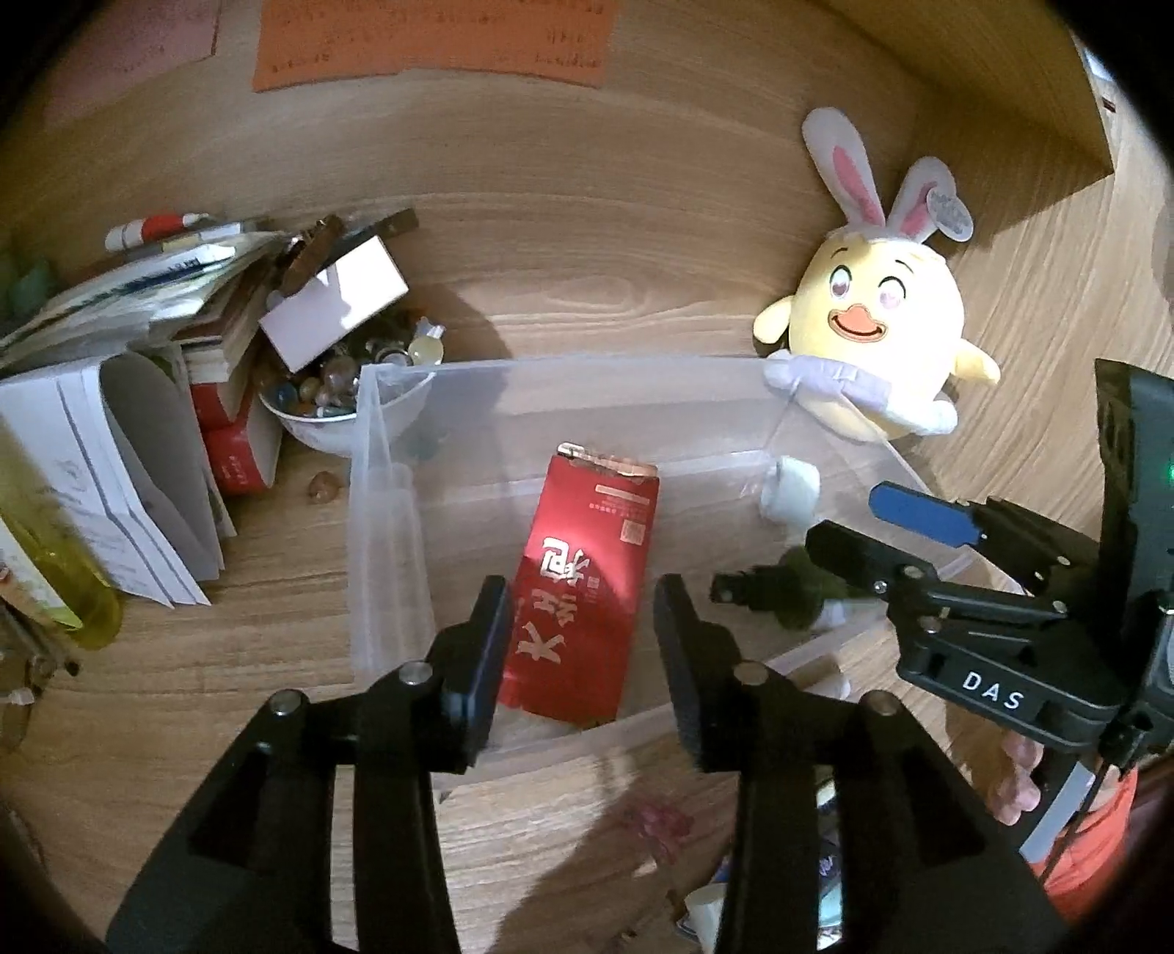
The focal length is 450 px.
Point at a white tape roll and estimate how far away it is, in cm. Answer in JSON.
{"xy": [789, 489], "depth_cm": 24.5}
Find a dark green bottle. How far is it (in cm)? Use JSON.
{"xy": [800, 595], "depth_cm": 18.5}
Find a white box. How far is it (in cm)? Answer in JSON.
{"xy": [334, 305], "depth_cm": 17.8}
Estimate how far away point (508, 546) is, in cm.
21.7
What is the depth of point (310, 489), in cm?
21.4
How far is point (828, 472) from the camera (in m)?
0.25
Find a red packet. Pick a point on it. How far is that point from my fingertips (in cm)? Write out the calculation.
Where the fingertips would meet: at (585, 592), depth ≈ 13.1 cm
Red packet: at (580, 580), depth ≈ 19.3 cm
Forward = object depth - fingertip depth = 19.3 - 13.1 = 6.2 cm
Right of the fingertips ≈ -0.2 cm
Down from the fingertips ≈ 1.1 cm
Total distance = √(forward² + right² + down²) = √(6.2² + (-0.2)² + 1.1²) = 6.3 cm
